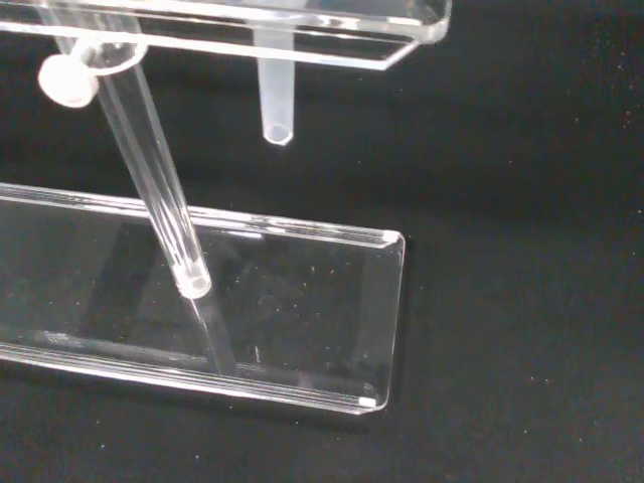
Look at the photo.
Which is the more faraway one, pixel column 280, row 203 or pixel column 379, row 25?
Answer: pixel column 280, row 203
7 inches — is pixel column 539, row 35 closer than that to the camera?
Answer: No.
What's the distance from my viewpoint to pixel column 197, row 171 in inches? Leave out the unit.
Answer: 13.9
